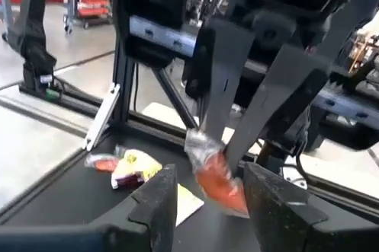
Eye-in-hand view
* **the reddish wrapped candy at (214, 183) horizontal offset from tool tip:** 0.3 centimeters to the right
